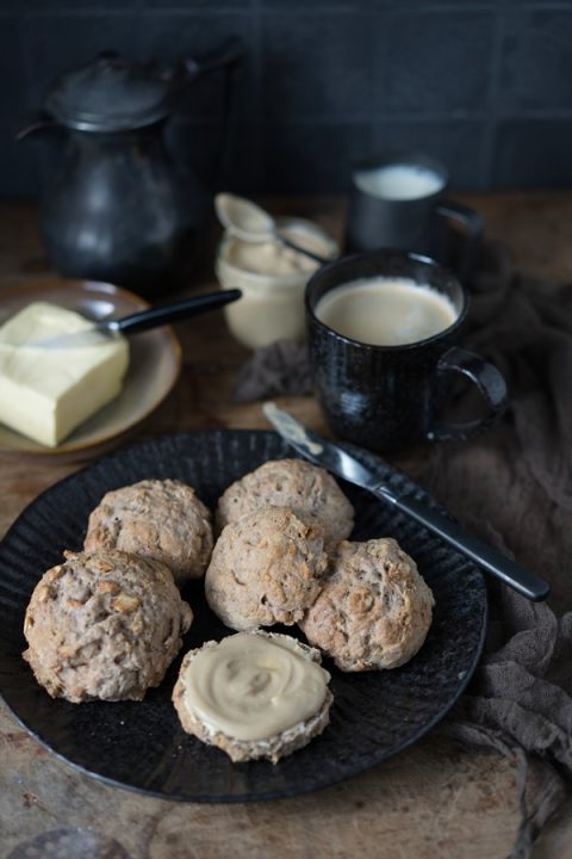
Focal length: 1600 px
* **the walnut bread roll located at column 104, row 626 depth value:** 0.77 m
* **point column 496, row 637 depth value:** 0.84 m
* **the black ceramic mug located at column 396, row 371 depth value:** 0.89 m
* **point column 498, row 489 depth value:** 0.93 m
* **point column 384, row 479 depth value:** 0.89 m
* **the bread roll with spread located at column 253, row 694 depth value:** 0.75 m
